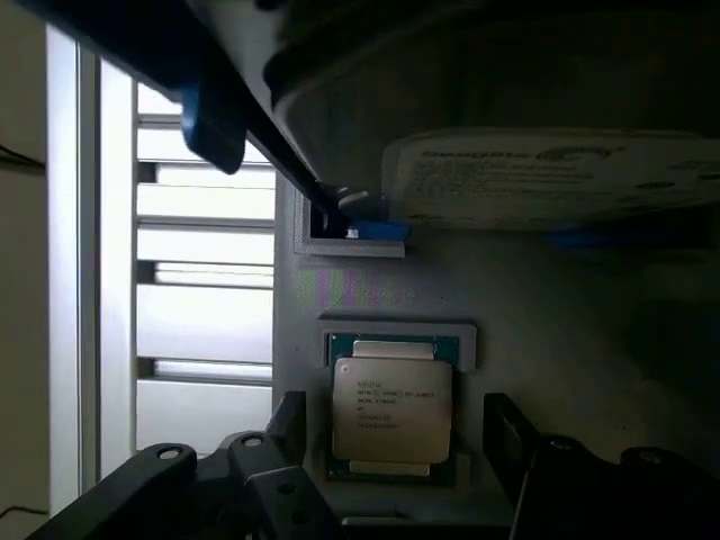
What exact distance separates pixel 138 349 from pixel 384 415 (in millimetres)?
103

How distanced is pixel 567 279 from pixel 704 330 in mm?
53

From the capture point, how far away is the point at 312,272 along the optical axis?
0.545 ft

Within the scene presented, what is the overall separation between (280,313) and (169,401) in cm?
6.1

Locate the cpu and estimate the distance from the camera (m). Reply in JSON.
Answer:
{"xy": [390, 411], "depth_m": 0.153}

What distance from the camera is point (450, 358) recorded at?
155mm

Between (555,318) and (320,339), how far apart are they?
0.09m

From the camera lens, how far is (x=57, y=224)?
0.17 metres

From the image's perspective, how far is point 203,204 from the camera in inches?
6.84

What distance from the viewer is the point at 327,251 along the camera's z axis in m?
0.13

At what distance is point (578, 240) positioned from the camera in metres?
0.15

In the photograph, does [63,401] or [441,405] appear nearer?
[441,405]

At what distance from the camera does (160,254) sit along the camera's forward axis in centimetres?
17.6

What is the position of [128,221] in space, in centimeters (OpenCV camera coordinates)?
(-9.1, -2.1, 17.4)

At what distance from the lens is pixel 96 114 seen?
0.570 ft

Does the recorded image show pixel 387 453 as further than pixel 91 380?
No

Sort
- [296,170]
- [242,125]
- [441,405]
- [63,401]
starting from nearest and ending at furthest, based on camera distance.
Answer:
[242,125], [296,170], [441,405], [63,401]

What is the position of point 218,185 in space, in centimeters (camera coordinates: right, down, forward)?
(-5.5, -3.5, 17.3)
